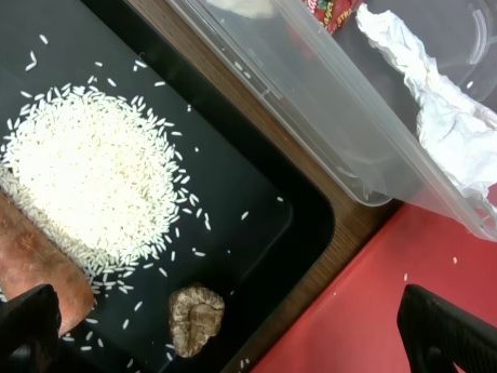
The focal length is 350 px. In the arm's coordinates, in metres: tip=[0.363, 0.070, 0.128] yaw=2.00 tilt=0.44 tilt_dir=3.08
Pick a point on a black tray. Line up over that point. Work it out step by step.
Black tray: pixel (242, 210)
Where the gripper would land: (185, 216)
Gap right in the image ≈ 0.039 m
Gap up in the image ≈ 0.003 m
Image right, in the arm's axes = (cos(yaw), sin(yaw)) = (cos(2.00), sin(2.00)) = (-0.416, 0.909)
Image up, in the arm's axes = (-sin(yaw), cos(yaw)) = (-0.909, -0.416)
Move = gap right × image right + gap up × image up = 0.039 × (-0.416, 0.909) + 0.003 × (-0.909, -0.416) = (-0.019, 0.034) m
Target = tip + move = (0.363, 0.070) + (-0.019, 0.034) = (0.344, 0.104) m
Distance to move = √((-0.019)² + 0.034²) = 0.039 m
Lined up before the move (within 0.02 m)? 0.039 ≥ 0.02, so no
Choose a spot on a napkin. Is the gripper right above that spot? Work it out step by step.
Napkin: pixel (457, 112)
Where the gripper would land: (185, 216)
Gap right in the image ≈ 0.150 m
Gap up in the image ≈ 0.066 m
Image right, in the arm's axes = (cos(yaw), sin(yaw)) = (cos(2.00), sin(2.00)) = (-0.416, 0.909)
Image up, in the arm's axes = (-sin(yaw), cos(yaw)) = (-0.909, -0.416)
Move = gap right × image right + gap up × image up = 0.150 × (-0.416, 0.909) + 0.066 × (-0.909, -0.416) = (-0.122, 0.109) m
Target = tip + move = (0.363, 0.070) + (-0.122, 0.109) = (0.241, 0.179) m
Distance to move = √((-0.122)² + 0.109²) = 0.164 m
Lined up (within 0.02 m)? 0.164 ≥ 0.02, so no
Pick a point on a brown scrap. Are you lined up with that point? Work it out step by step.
Brown scrap: pixel (196, 319)
Where the gripper would land: (185, 216)
Gap right in the image ≈ 0.005 m
Gap up in the image ≈ -0.061 m
Image right, in the arm's axes = (cos(yaw), sin(yaw)) = (cos(2.00), sin(2.00)) = (-0.416, 0.909)
Image up, in the arm's axes = (-sin(yaw), cos(yaw)) = (-0.909, -0.416)
Move = gap right × image right + gap up × image up = 0.005 × (-0.416, 0.909) + (-0.061) × (-0.909, -0.416) = (0.053, 0.030) m
Target = tip + move = (0.363, 0.070) + (0.053, 0.030) = (0.416, 0.100) m
Distance to move = √(0.053² + 0.030²) = 0.061 m
Lined up (within 0.02 m)? 0.061 ≥ 0.02, so no
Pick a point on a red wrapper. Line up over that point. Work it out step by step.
Red wrapper: pixel (328, 0)
Where the gripper would land: (185, 216)
Gap right in the image ≈ 0.085 m
Gap up in the image ≈ 0.135 m
Image right, in the arm's axes = (cos(yaw), sin(yaw)) = (cos(2.00), sin(2.00)) = (-0.416, 0.909)
Image up, in the arm's axes = (-sin(yaw), cos(yaw)) = (-0.909, -0.416)
Move = gap right × image right + gap up × image up = 0.085 × (-0.416, 0.909) + 0.135 × (-0.909, -0.416) = (-0.158, 0.021) m
Target = tip + move = (0.363, 0.070) + (-0.158, 0.021) = (0.205, 0.091) m
Distance to move = √((-0.158)² + 0.021²) = 0.159 m
Lined up before the move (within 0.02 m)? 0.159 ≥ 0.02, so no
